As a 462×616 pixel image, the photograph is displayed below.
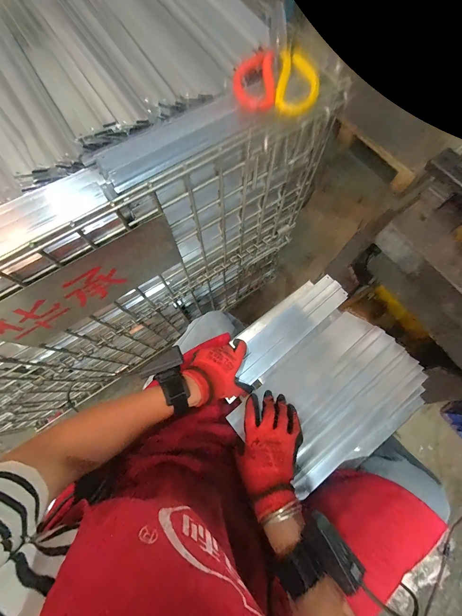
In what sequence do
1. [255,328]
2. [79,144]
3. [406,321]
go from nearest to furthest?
1. [79,144]
2. [255,328]
3. [406,321]

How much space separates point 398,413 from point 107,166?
0.613 metres

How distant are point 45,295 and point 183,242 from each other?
0.229 m

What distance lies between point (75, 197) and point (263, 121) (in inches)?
10.16

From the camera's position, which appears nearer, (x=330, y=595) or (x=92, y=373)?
(x=330, y=595)

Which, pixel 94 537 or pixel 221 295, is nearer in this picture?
pixel 94 537

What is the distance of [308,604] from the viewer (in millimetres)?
290

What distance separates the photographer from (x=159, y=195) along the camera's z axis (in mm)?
359

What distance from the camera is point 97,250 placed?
36.3 centimetres

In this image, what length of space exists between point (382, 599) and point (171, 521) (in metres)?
0.335

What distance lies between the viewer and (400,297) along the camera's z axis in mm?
541

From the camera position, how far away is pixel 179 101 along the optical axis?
1.250 feet

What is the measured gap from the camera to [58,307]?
0.416 m

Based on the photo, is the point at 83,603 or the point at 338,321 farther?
the point at 338,321

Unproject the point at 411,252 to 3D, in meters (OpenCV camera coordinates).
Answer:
(0.305, -0.094, 0.454)

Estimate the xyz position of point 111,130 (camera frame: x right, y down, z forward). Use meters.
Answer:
(-0.161, -0.240, 0.361)

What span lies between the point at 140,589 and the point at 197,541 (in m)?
0.071

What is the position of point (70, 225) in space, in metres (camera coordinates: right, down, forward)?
(-0.186, -0.095, 0.310)

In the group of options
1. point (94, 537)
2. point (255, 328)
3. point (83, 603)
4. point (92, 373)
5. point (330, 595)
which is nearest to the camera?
point (83, 603)

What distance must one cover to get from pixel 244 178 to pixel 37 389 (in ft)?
2.269

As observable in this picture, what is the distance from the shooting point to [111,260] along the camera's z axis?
39.6 centimetres

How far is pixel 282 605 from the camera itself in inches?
13.38

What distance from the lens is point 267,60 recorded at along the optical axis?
0.354 metres
